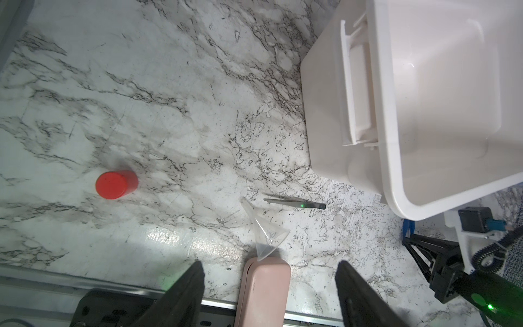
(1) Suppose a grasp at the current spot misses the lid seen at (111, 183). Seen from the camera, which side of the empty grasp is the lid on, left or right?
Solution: left
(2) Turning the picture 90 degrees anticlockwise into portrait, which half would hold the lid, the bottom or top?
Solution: bottom
